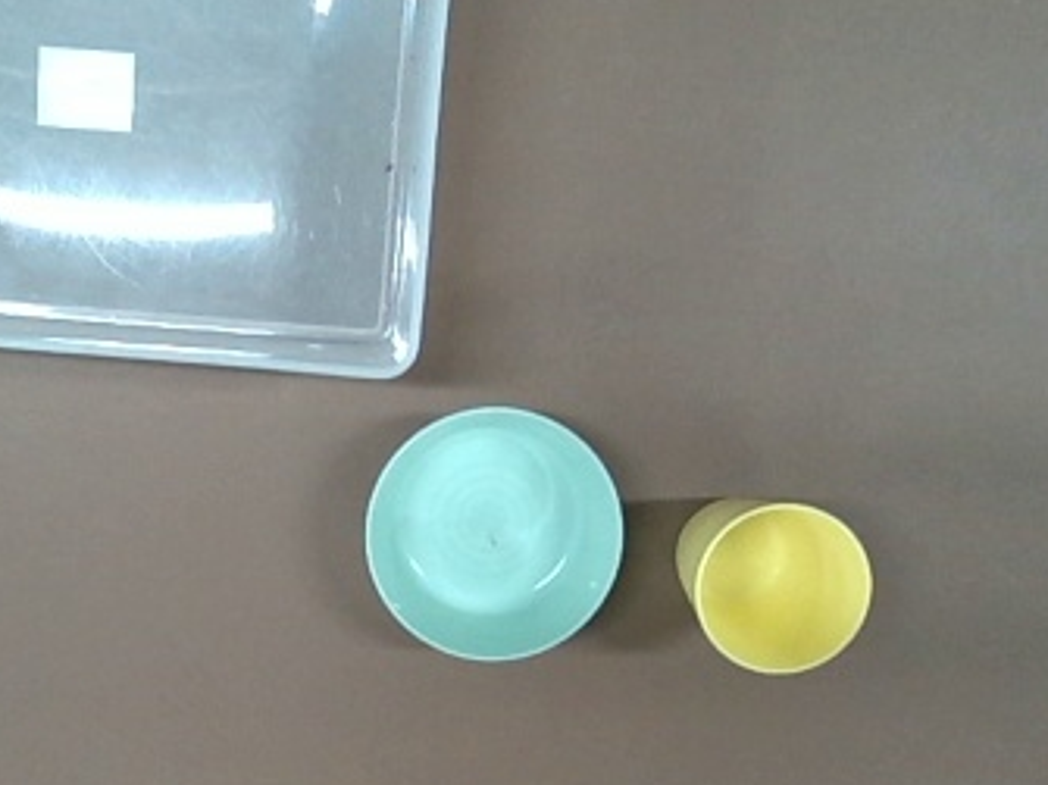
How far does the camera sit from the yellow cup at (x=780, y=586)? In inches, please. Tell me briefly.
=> Close to 23 inches.
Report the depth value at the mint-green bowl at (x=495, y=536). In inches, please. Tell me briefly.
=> About 24 inches.
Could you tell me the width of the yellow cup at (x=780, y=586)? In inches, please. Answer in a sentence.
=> I'd say 3 inches.
